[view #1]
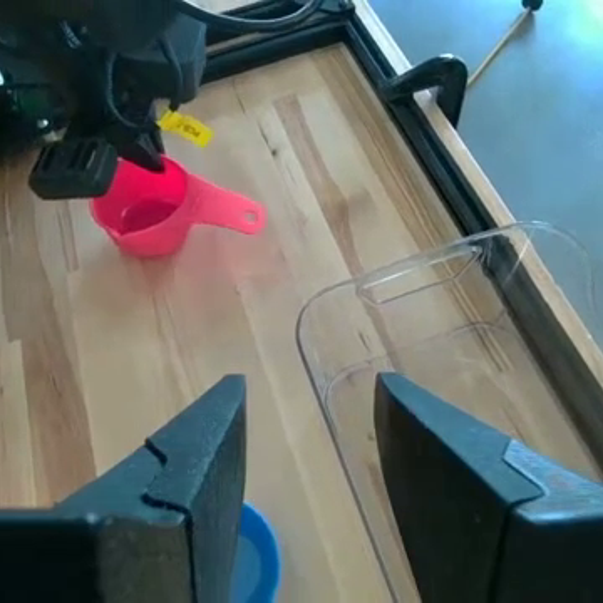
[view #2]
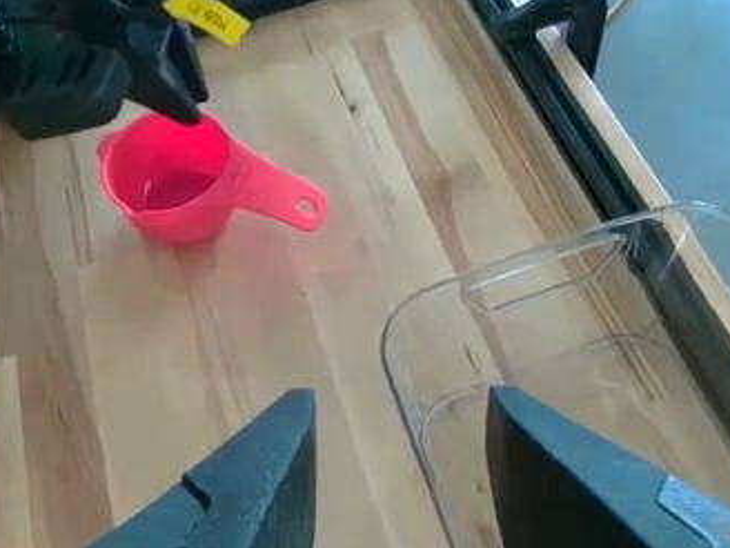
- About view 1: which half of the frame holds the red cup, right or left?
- Left
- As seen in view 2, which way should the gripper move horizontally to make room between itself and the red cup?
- Right
